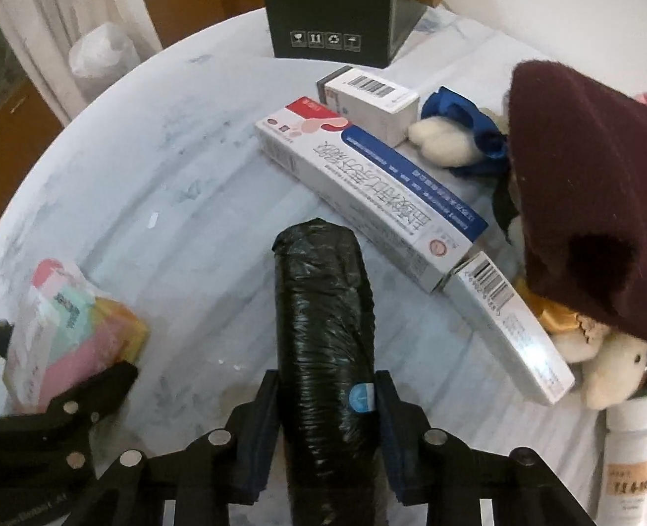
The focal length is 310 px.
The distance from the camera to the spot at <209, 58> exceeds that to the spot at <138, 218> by 104mm.
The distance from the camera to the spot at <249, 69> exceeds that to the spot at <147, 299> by 101mm.
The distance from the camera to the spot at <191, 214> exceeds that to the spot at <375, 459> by 81mm.
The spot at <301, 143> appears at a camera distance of 153mm.
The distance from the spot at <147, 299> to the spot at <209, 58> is 290mm.
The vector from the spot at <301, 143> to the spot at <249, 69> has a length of 167mm.
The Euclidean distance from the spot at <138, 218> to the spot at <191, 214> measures 43mm.
